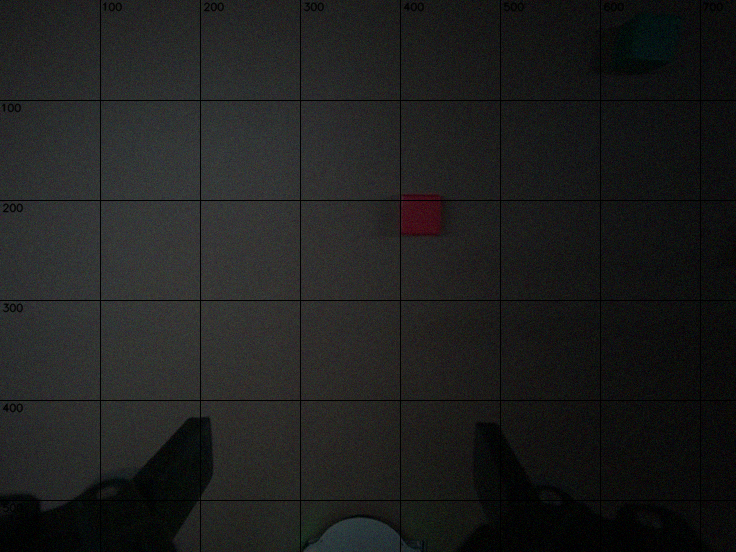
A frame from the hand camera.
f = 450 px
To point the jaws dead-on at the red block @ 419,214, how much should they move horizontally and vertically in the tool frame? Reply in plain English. I'd say 7 centimetres to the right and 11 centimetres up.
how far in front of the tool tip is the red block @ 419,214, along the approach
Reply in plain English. That'd be 40 centimetres.
